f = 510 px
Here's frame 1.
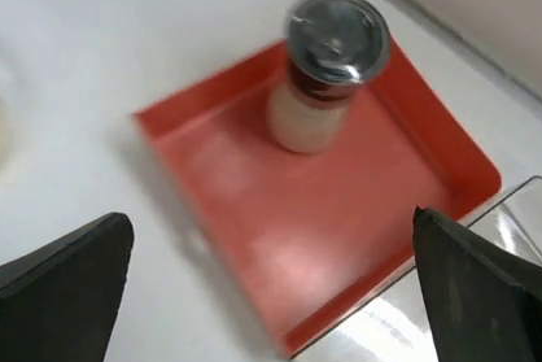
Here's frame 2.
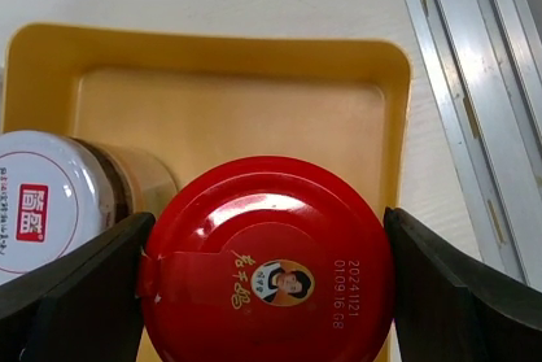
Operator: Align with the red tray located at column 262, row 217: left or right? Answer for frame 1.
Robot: left
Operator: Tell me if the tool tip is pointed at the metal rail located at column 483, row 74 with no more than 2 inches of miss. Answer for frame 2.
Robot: no
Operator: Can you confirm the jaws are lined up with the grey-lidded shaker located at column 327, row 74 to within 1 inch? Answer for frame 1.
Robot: no
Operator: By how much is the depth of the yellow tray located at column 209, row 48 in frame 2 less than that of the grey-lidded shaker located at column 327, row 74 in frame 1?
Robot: 1.7 inches
